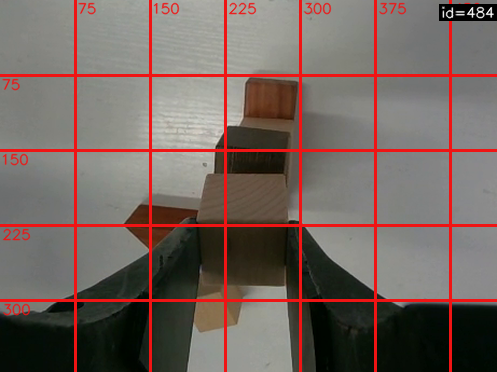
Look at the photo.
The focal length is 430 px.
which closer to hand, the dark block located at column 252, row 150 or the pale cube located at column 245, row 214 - The pale cube.
